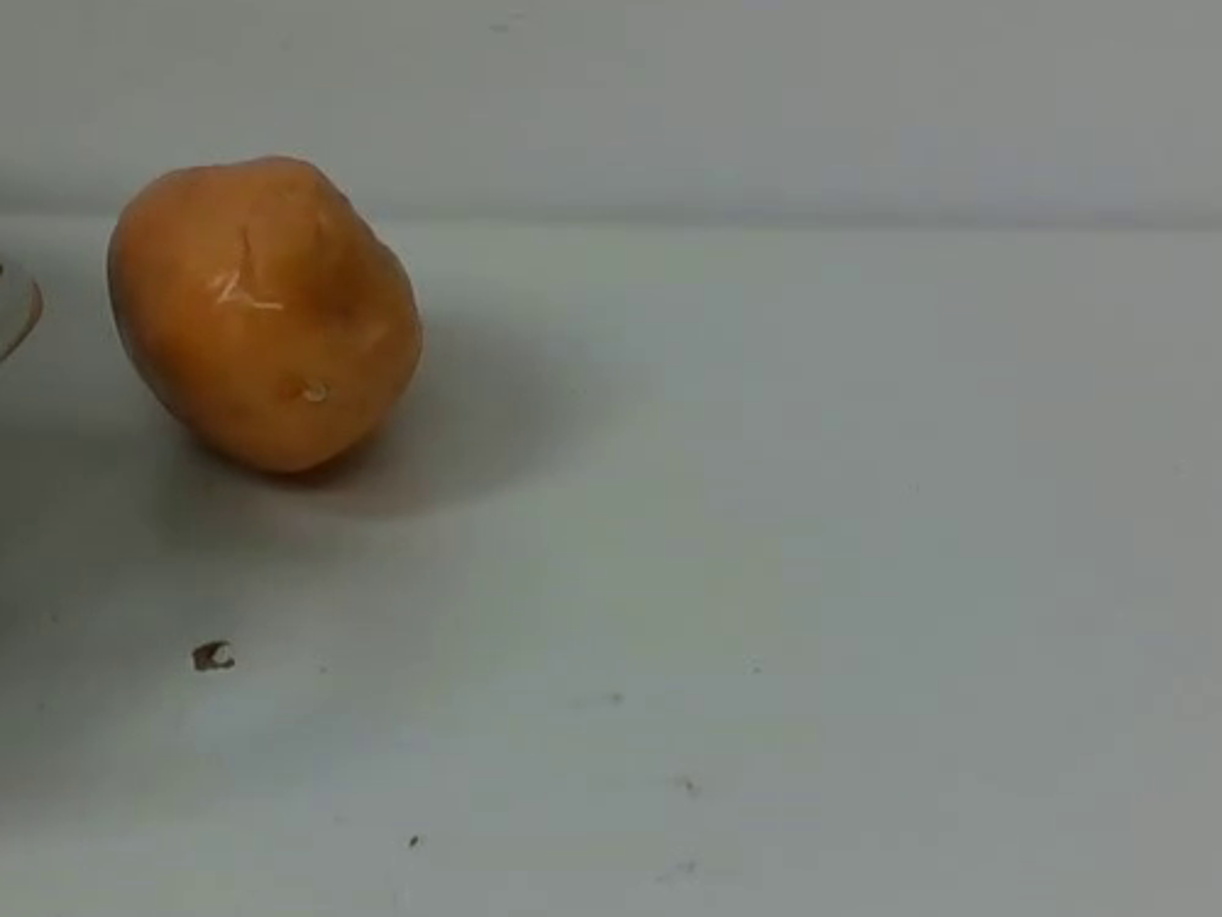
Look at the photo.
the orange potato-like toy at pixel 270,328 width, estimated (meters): 0.070
